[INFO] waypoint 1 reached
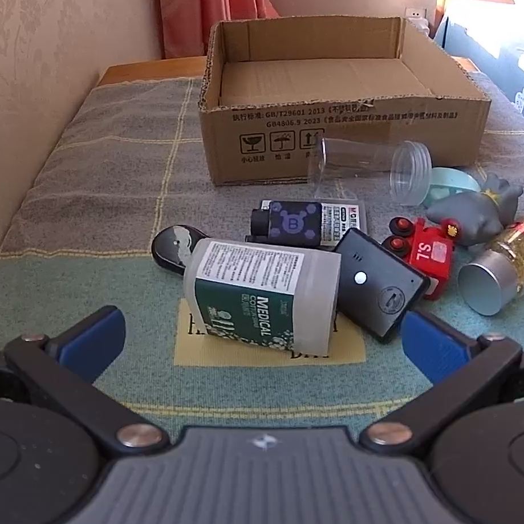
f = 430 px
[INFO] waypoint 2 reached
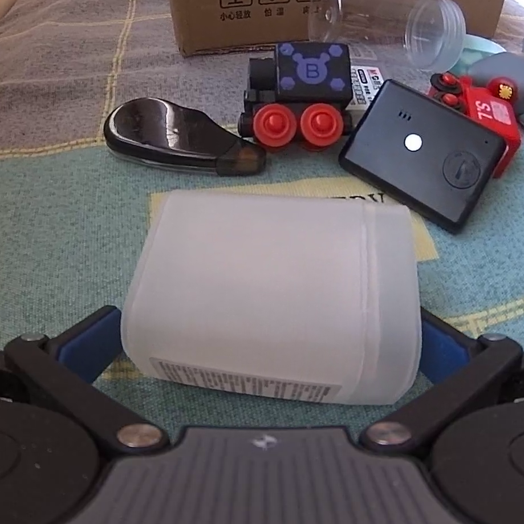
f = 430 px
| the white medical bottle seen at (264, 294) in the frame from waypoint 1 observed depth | 215 mm |
